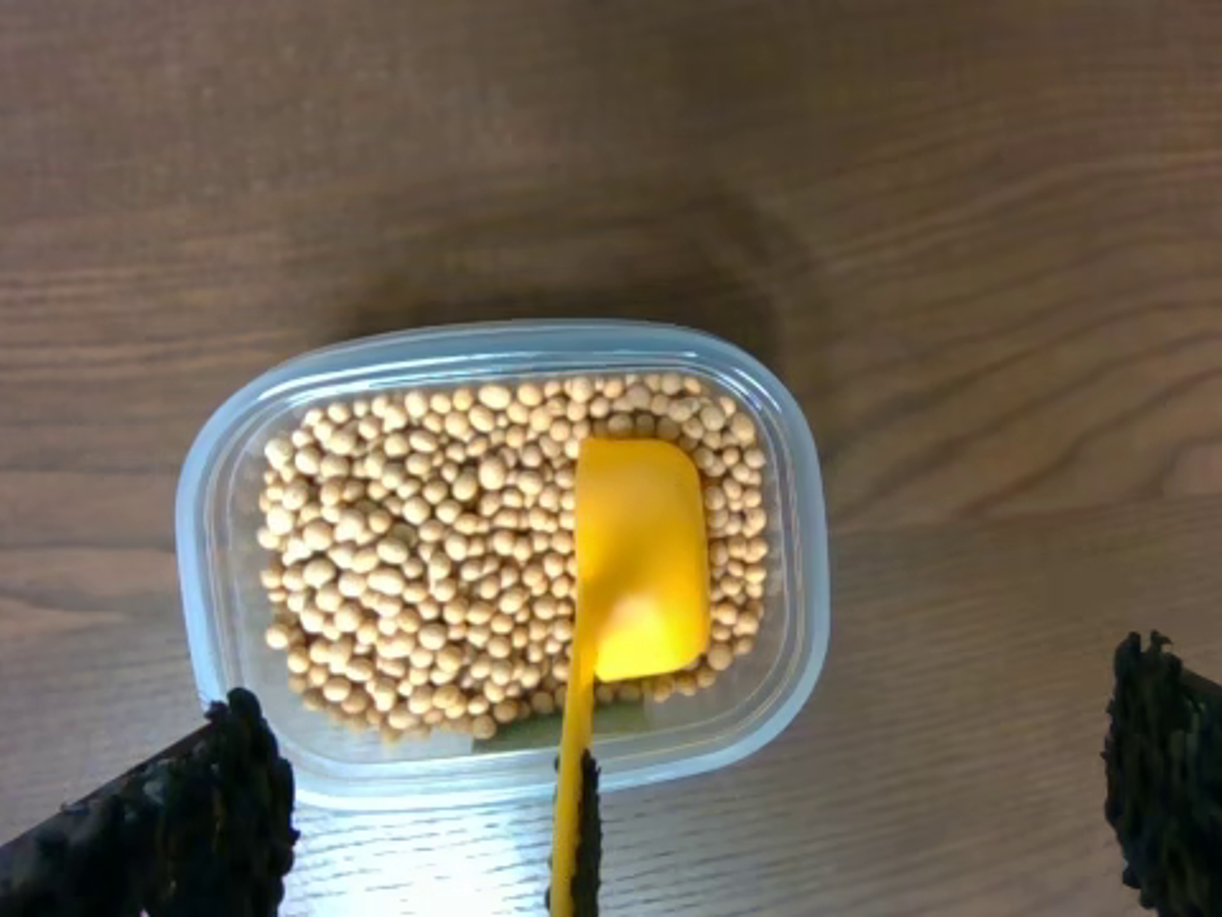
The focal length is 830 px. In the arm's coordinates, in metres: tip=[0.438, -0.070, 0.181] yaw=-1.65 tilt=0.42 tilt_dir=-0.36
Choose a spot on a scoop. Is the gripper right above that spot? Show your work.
Scoop: pixel (637, 510)
Spot straight below the gripper: (611, 581)
Error right in the image ≈ 0.007 m
Error up in the image ≈ 0.018 m
Image right, in the arm's axes = (cos(yaw), sin(yaw)) = (cos(-1.65), sin(-1.65)) = (-0.079, -0.997)
Image up, in the arm's axes = (-sin(yaw), cos(yaw)) = (0.997, -0.079)
Move = error right × image right + error up × image up = 0.007 × (-0.079, -0.997) + 0.018 × (0.997, -0.079) = (0.017, -0.008) m
New position = tip + move = (0.438, -0.070) + (0.017, -0.008) = (0.455, -0.078) m
Distance to move = √(0.017² + (-0.008)²) = 0.019 m
Lined up (within 0.02 m)? 0.019 < 0.02, so yes
